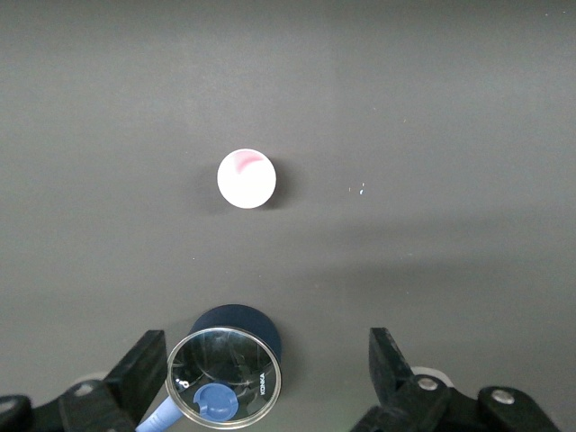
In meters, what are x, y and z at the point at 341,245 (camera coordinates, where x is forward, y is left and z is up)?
(0.552, -0.080, -0.040)

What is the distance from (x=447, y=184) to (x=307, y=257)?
24.3 centimetres

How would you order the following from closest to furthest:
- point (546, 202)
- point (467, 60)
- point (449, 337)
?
point (467, 60) → point (546, 202) → point (449, 337)

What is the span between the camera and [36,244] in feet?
1.847

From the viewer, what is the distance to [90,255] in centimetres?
56.5

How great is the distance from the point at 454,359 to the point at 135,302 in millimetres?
547

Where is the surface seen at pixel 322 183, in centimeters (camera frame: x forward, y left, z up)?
(53.1, -4.8, 5.6)

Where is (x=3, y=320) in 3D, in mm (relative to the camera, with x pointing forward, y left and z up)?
(594, 494, -173)

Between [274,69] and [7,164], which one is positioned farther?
[7,164]

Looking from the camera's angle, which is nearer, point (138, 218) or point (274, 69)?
point (274, 69)

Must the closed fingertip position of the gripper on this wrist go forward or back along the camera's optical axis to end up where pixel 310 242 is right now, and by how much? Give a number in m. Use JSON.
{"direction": "forward", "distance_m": 0.388}

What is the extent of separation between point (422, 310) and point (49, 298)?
0.624 m

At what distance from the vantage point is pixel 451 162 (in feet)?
1.702

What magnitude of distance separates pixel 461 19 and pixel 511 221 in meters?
0.305

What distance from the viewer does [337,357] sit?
0.594 m

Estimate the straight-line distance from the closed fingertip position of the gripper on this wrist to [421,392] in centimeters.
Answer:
8.0

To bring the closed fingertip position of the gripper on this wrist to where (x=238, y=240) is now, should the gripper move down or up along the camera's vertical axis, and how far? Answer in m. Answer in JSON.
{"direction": "up", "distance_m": 0.029}

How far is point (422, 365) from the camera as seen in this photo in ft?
1.948

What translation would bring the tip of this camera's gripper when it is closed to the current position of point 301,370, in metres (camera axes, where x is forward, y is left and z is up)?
(0.437, -0.028, -0.198)

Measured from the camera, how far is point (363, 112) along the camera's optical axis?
0.507 meters

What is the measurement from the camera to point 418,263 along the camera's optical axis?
1.820 feet

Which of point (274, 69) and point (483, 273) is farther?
point (483, 273)

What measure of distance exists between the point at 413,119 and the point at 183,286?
1.457 feet

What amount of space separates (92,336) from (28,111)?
1.232 feet

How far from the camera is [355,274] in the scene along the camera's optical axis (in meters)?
0.561

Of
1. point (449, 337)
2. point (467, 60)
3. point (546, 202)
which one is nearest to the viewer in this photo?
point (467, 60)

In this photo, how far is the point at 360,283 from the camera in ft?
1.853
